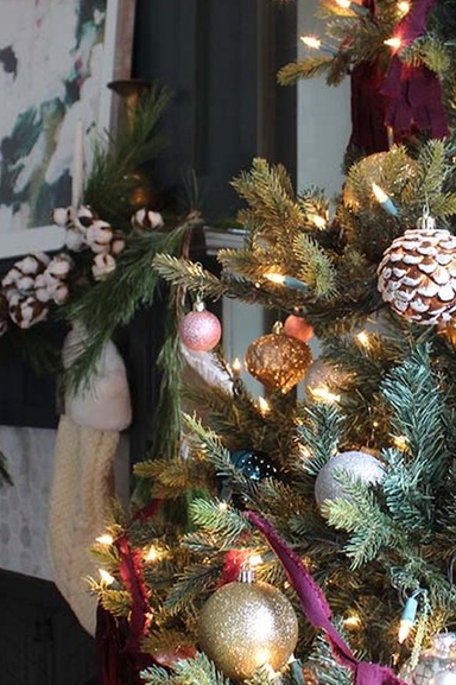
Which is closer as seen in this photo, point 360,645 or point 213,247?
point 360,645

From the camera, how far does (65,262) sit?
2.07m

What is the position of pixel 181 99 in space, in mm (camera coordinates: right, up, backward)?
(-99, 526, -2214)

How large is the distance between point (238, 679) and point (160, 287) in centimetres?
111

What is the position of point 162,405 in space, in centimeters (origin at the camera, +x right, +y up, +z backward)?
(-11, -11, -180)

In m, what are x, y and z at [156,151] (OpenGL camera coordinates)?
(-0.14, 0.39, -2.09)

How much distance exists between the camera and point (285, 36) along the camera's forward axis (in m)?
2.04

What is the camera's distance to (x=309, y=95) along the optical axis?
80.8 inches

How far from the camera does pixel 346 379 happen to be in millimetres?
1133

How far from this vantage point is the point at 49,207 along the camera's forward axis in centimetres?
250

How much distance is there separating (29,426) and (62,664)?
0.58 meters

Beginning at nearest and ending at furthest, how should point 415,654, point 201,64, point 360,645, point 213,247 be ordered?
point 415,654
point 360,645
point 213,247
point 201,64

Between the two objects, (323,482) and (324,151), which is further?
(324,151)

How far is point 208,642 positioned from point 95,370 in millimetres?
1149

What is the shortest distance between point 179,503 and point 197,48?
1015 millimetres

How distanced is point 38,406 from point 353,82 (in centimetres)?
137

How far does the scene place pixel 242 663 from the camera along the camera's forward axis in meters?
0.91

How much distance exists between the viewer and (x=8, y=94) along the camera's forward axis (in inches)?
105

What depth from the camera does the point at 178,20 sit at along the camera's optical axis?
2.23 m

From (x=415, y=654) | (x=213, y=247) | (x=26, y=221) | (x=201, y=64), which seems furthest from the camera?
(x=26, y=221)

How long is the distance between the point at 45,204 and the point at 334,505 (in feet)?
5.88

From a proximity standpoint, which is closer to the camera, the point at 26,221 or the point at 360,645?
the point at 360,645

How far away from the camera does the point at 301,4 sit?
2.03 m
